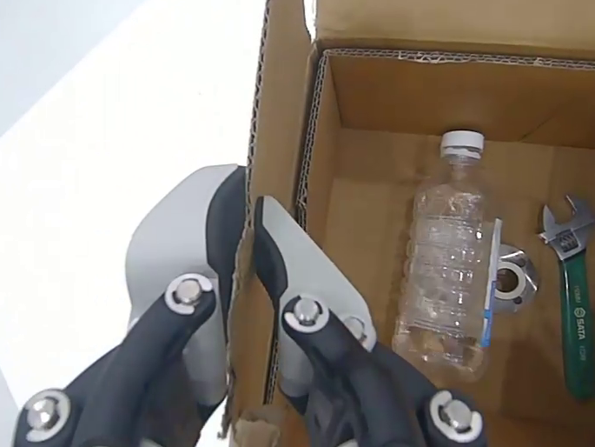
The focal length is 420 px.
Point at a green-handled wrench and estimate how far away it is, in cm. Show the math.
Pixel: (575, 316)
Opposite edges: (567, 196), (569, 392)
Apparent span = √((569 − 567)² + (392 − 196)²) = 196 px
Actual span ≈ 13.5 cm
Depth = focal length × actual span ÷ apparent span = 420 × 13.5 ÷ 196 = 28.9 cm
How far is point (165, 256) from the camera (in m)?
0.102
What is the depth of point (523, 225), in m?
0.287
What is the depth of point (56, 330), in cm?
48.1
